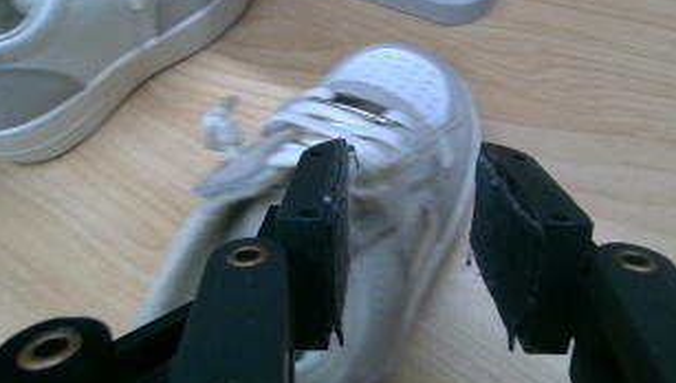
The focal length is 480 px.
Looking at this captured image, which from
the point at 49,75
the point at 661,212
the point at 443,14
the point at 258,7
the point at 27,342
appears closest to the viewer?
the point at 27,342

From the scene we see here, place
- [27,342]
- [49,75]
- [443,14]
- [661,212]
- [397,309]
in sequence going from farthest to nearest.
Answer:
[443,14] → [49,75] → [661,212] → [397,309] → [27,342]

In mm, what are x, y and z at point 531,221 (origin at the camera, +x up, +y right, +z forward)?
(-5, 31, 75)

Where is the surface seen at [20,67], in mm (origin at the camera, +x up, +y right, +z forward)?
(48, -122, 190)

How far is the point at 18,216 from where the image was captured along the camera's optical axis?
0.213 metres

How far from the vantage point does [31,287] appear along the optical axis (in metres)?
0.194

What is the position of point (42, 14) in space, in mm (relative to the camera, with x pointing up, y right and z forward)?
(69, -114, 189)

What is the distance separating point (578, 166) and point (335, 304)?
0.145m

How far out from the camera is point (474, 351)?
0.156 m

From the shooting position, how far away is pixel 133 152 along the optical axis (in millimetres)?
223

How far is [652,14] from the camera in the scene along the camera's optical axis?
0.222m

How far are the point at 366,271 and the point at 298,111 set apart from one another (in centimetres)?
6.0

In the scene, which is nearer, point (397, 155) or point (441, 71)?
point (397, 155)

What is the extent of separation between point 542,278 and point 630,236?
118 millimetres

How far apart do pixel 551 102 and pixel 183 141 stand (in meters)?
0.166

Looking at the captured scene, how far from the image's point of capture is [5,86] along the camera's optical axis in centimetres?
19.3

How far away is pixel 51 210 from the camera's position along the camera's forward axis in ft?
0.695

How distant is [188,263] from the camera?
0.591ft

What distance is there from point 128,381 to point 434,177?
0.372 ft

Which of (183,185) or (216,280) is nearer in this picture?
(216,280)

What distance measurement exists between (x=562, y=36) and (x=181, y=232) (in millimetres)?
196

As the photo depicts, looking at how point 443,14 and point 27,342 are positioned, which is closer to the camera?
point 27,342

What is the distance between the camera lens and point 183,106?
0.234 meters
